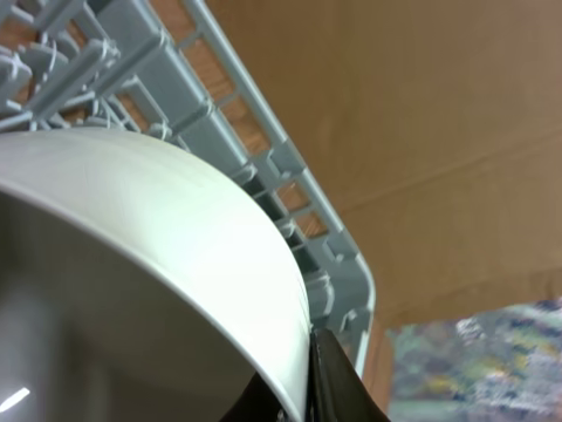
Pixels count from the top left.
point [292, 118] distance from viewpoint - 46.5 cm
distant one of point [223, 28], point [151, 101] - point [223, 28]
point [80, 256]/point [443, 94] farther from lens - point [443, 94]
closer to viewer point [492, 21] vs point [532, 227] - point [492, 21]
dist point [292, 118] to point [151, 101] - 19.0 cm
